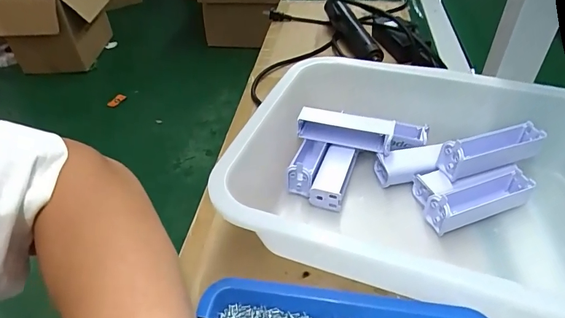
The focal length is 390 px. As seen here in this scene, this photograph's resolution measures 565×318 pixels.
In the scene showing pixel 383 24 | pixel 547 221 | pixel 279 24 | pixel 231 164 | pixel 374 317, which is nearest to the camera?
pixel 374 317

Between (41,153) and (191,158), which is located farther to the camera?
(191,158)

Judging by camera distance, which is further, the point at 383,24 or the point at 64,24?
the point at 64,24

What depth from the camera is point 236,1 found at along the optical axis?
2.062m

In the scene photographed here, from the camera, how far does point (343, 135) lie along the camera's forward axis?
0.421 meters

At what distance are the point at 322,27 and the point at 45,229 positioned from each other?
0.620 m

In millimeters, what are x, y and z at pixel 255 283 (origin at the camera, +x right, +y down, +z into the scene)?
(-21, 100, 315)

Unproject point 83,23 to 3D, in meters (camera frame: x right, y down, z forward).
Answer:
(-1.033, -0.704, 2.046)

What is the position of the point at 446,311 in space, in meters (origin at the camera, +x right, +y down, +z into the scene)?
(0.121, 0.113, 0.292)

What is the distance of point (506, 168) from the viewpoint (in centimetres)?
39.1

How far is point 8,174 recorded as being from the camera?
0.734 feet

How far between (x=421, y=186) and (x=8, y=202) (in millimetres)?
346

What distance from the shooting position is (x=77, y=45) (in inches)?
77.98

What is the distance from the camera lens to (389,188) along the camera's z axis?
0.417 metres

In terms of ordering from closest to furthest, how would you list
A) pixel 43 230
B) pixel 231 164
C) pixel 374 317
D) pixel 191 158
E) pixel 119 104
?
pixel 43 230 < pixel 374 317 < pixel 231 164 < pixel 191 158 < pixel 119 104

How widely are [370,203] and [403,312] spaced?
0.439ft

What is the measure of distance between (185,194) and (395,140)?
1.315 meters

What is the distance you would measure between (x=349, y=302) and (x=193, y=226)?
175 mm

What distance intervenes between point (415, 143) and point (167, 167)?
4.390 ft

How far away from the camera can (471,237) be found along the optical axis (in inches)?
14.51

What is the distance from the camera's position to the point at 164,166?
5.306 ft

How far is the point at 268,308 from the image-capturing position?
0.314m

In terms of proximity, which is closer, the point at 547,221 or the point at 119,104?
the point at 547,221
